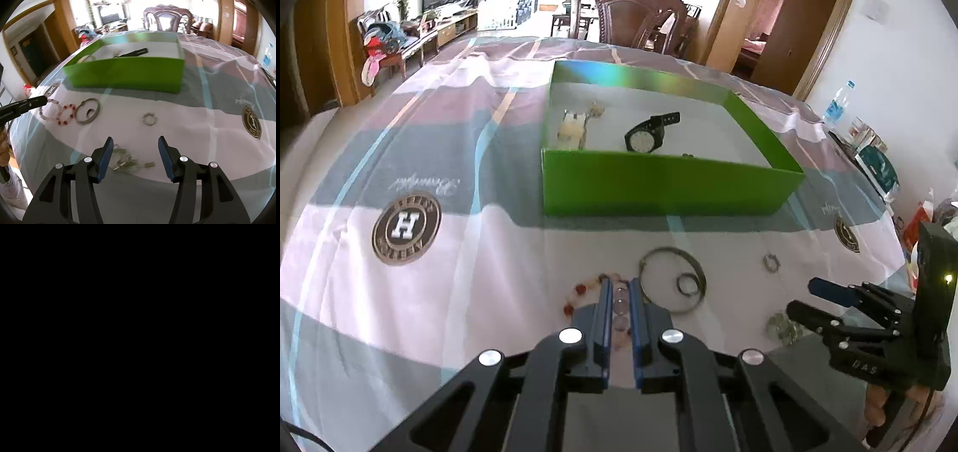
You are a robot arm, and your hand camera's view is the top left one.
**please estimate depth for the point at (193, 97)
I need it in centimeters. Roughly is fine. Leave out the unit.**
18

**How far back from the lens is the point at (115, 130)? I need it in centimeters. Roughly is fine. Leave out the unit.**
17

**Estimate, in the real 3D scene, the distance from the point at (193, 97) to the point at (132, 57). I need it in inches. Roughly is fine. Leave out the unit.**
5

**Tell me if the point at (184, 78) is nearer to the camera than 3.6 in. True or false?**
false

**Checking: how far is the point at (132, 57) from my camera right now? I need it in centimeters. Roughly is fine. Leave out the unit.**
15

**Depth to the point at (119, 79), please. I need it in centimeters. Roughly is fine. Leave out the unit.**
20

